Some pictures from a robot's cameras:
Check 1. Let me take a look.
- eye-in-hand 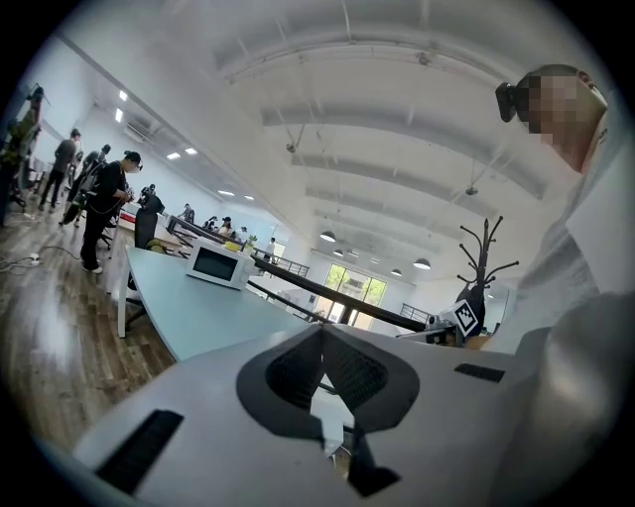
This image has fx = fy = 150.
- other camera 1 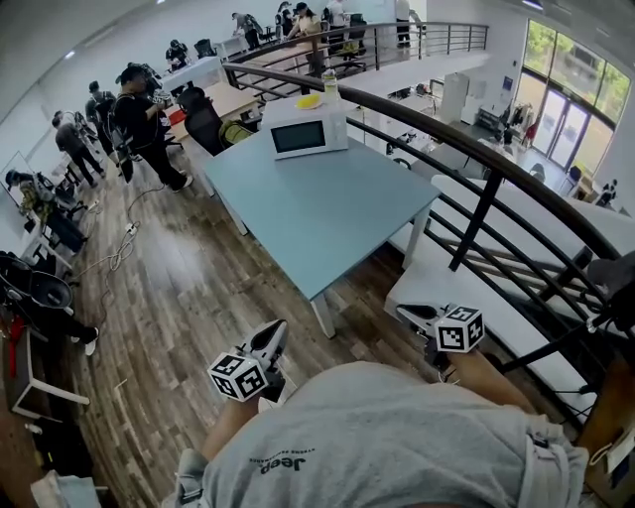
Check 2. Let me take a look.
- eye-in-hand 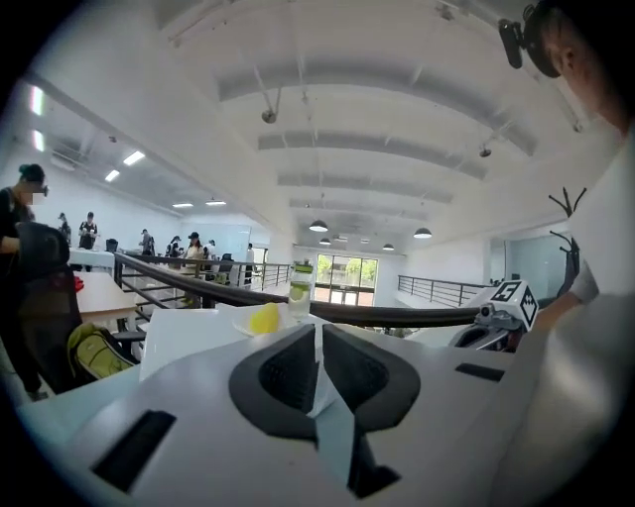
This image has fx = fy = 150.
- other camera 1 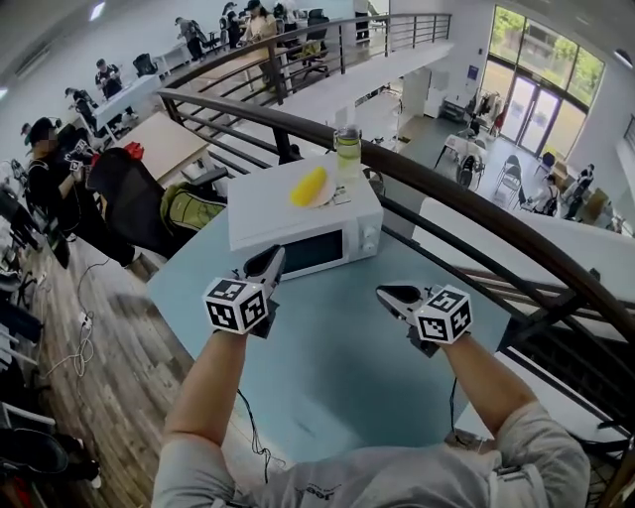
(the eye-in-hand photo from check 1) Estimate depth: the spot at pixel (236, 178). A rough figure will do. 2.7 m
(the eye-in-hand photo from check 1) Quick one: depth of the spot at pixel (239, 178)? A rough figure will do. 2.7 m
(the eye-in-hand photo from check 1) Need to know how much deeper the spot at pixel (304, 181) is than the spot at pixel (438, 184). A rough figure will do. 2.2 m
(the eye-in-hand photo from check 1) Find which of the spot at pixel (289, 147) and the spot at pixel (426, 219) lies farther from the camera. the spot at pixel (426, 219)
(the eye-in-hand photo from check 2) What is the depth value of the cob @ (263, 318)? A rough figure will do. 0.3 m
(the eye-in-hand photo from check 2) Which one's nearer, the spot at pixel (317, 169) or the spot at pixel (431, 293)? the spot at pixel (317, 169)
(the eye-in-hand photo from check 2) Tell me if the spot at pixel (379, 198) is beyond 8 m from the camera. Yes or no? no
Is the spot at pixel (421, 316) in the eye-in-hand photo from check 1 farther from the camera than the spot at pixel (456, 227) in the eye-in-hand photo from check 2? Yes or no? yes
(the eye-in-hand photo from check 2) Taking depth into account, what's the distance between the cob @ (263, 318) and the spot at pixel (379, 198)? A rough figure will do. 5.2 m
